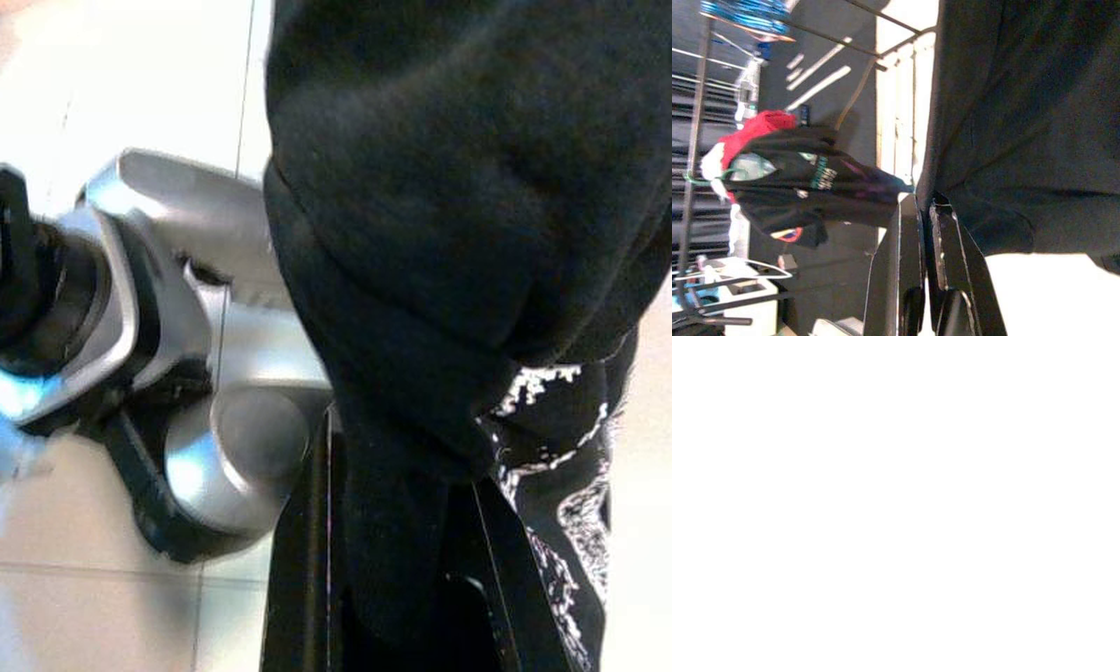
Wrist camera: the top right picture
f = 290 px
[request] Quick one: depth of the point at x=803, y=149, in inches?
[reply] 35 in
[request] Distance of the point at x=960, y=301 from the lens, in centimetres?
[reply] 6 cm
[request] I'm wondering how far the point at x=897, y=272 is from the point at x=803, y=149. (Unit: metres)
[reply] 0.88 m
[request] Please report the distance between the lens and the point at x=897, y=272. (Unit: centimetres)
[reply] 7 cm
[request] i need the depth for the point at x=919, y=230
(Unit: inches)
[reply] 3 in
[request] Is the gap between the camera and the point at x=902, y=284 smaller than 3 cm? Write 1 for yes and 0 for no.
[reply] 0
